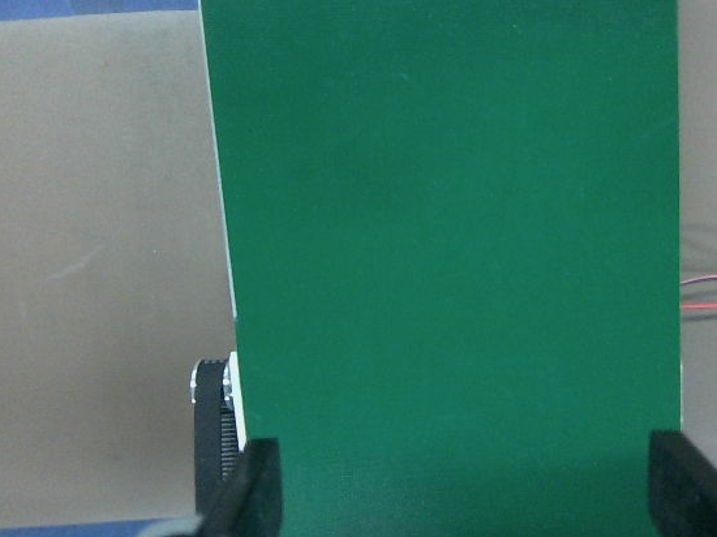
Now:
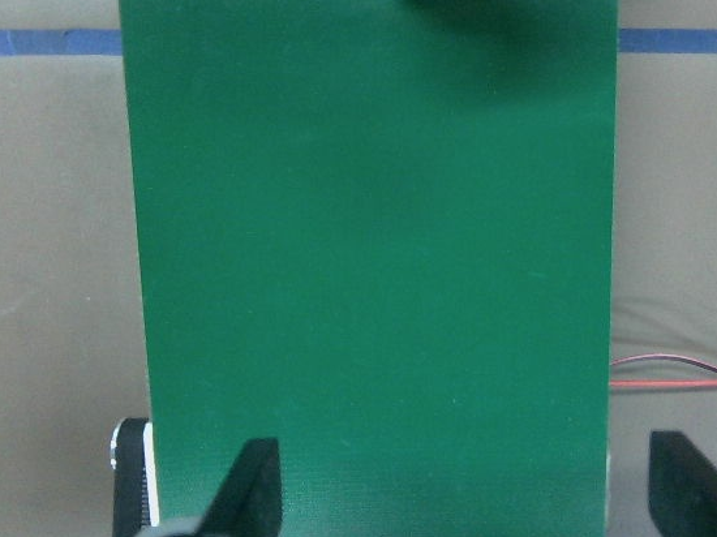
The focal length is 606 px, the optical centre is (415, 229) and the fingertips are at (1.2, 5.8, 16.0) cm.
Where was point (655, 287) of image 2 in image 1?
[707, 214]
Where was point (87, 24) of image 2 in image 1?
out of view
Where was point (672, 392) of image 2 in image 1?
out of view
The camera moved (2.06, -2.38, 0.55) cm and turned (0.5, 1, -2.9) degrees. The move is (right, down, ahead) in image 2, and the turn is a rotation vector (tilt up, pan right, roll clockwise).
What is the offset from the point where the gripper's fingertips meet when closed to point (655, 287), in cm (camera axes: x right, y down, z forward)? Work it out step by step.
In image 1: (707, 214)
Lens distortion: small
With the camera's turn undone = (707, 214) rotated by (-0.5, -1, 2.9) degrees = (694, 234)
Disparity in y = 234 - 287 = -53 px
Pixels from centre = 234 - 229 = 5 px
Depth = (focal length * move down - pixels from centre * move ahead) / disparity = (606 * (-2.38) - 5 * 0.55) / (-53) = (-1442.28 - 2.75) / (-53) = -1445.03 / (-53) = 27.3 cm
Right of the camera = (x - centre x) * depth / focal length = (655 - 415) * 27.3 / 606 = 10.8 cm
Down from the camera = (y - centre y) * depth / focal length = (287 - 229) * 27.3 / 606 = 2.6 cm
From the fingertips = (right, down, depth) - fingertips = (10.8, 2.6, 27.3) - (1.2, 5.8, 16.0) = (9.6, -3.2, 11.3) cm
Would the fingertips close on that exact spot? no
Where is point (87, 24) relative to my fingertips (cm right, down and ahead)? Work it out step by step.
In image 1: out of view, so can't triangulate
Depth by eye: about 24.6 cm
Right of the camera = (x - centre x) * depth / focal length = (87 - 415) * 24.6 / 606 = -13.3 cm
Down from the camera = (y - centre y) * depth / focal length = (24 - 229) * 24.6 / 606 = -8.3 cm
From the fingertips = (right, down, depth) - fingertips = (-13.3, -8.3, 24.6) - (1.2, 5.8, 16.0) = (-14.5, -14.1, 8.6) cm
Would the fingertips close on that exact spot? no
